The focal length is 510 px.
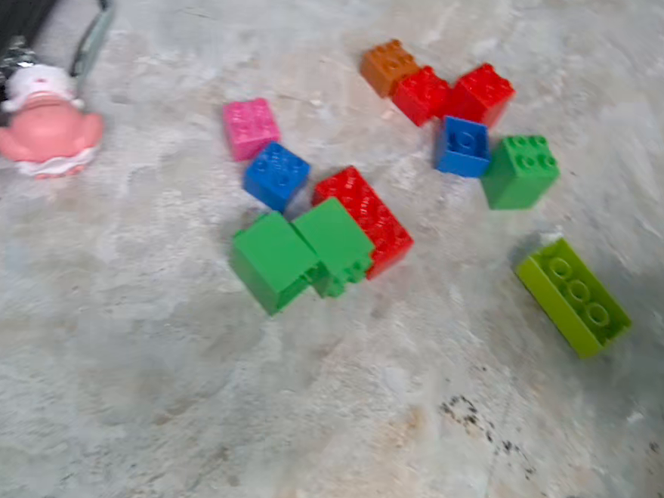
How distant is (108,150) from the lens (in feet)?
1.056

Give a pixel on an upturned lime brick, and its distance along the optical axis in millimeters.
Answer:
(571, 297), 319 millimeters

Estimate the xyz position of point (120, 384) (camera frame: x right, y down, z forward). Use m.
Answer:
(-0.110, 0.065, 0.262)

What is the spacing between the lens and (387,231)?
314 millimetres

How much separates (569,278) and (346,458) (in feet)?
0.595

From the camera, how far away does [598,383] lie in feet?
1.044

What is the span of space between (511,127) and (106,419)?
0.343 meters

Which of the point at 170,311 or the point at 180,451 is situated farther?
the point at 170,311

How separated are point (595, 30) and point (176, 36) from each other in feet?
1.290

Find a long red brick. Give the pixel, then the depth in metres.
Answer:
(367, 219), 0.312 metres

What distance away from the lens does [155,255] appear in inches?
11.69

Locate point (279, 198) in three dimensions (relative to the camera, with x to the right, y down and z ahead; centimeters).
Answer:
(-3.4, -3.0, 31.5)

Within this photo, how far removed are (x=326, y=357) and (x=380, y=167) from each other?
13.8 cm

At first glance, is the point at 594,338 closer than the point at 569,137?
Yes

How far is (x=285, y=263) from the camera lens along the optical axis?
0.907ft

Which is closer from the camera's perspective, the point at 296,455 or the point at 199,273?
the point at 296,455

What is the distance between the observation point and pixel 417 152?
1.230ft

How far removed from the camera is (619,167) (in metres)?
0.410

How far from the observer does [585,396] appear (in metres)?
0.313
